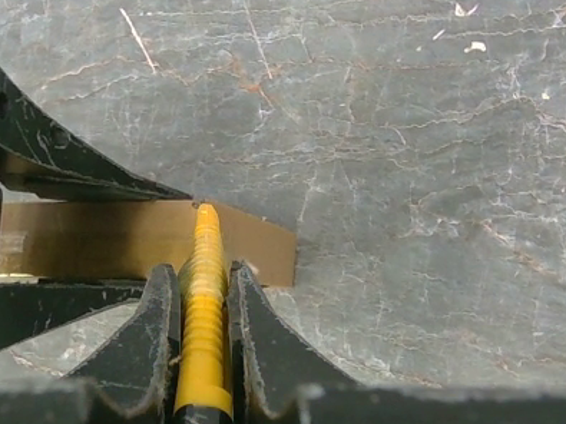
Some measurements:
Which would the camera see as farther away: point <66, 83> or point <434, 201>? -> point <66, 83>
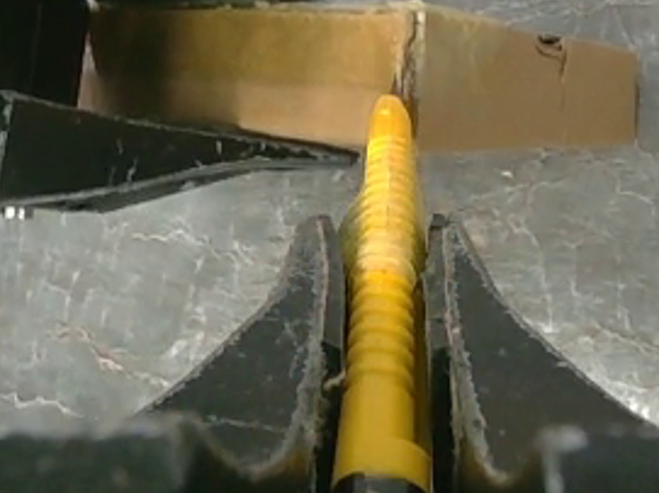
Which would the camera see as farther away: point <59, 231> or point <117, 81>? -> point <59, 231>
